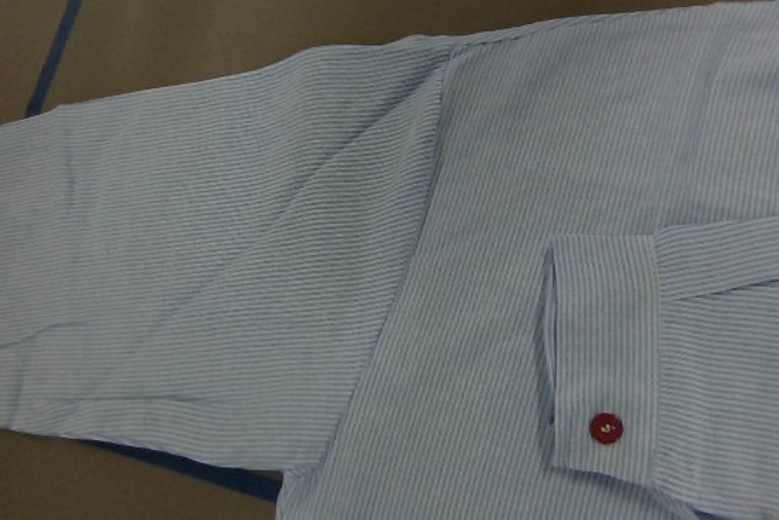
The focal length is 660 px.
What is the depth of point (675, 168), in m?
0.285
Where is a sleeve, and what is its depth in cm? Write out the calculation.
Location: (210, 235)
Endpoints: (225, 77), (225, 465)
Apparent size = 465 - 77 = 388 px
Physical size ~ 20.0 cm
Distance from the camera = focal length * physical size / apparent size = 660 * 20.0 / 388 = 34.0 cm
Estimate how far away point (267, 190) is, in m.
0.338
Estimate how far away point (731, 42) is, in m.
0.292
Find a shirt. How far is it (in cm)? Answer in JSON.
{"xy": [546, 295], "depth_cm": 28.6}
